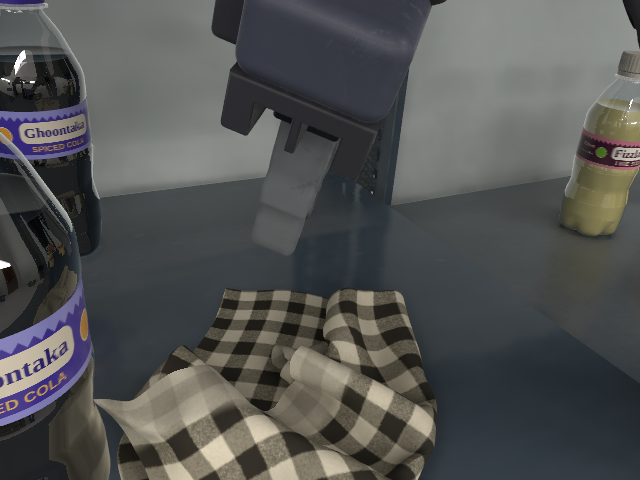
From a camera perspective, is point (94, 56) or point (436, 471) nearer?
point (436, 471)

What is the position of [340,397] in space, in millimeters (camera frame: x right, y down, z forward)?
(9, 67, 244)

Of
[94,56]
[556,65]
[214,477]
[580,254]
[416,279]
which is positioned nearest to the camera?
[214,477]

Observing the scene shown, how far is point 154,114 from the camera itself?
0.464 meters

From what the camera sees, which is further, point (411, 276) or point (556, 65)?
point (556, 65)

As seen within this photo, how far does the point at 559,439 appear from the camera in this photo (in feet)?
0.837

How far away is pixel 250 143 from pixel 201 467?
0.349 metres

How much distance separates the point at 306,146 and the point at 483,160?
1.610ft

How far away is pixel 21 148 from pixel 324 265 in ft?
0.621

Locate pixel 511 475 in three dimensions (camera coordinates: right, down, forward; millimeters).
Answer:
(79, 97, 236)

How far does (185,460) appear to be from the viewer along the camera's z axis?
8.26 inches

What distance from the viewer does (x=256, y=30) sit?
6.05 inches

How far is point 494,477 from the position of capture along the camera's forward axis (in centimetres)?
23.4

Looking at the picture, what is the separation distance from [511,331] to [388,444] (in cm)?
12.2

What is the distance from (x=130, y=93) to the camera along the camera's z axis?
448 millimetres

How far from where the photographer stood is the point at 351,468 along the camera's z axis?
0.210 m

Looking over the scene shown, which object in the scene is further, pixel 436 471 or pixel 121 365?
pixel 121 365

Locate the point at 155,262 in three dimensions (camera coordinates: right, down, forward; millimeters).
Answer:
(-105, 14, 366)

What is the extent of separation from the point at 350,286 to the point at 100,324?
146 millimetres

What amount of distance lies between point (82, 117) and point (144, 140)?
14.2 cm

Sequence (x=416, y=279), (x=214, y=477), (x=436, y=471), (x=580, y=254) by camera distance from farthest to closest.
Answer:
(x=580, y=254) > (x=416, y=279) > (x=436, y=471) > (x=214, y=477)

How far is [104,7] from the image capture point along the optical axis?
41.3cm

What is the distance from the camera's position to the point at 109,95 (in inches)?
17.38
